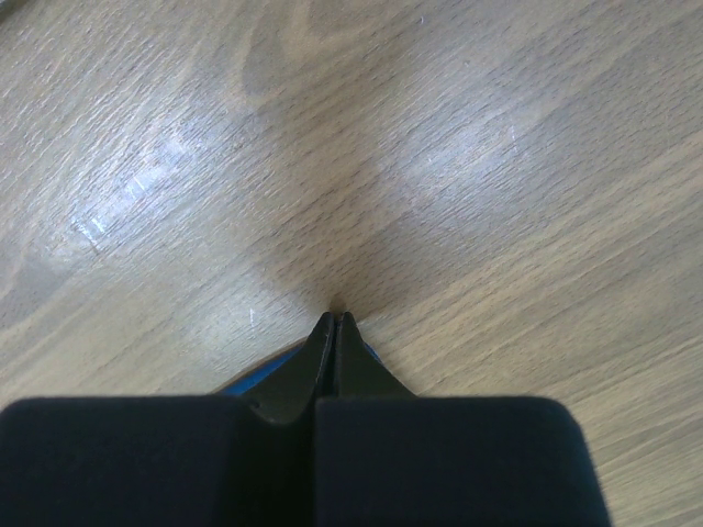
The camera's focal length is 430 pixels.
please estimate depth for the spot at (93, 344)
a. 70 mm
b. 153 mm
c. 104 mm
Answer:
b. 153 mm
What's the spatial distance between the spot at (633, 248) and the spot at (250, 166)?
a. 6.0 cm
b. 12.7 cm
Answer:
b. 12.7 cm
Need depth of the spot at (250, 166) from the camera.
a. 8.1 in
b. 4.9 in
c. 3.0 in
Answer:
b. 4.9 in
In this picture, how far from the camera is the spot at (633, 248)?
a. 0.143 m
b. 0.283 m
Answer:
a. 0.143 m
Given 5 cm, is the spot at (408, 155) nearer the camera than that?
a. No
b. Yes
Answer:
a. No
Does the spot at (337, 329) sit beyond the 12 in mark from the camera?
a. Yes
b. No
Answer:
b. No
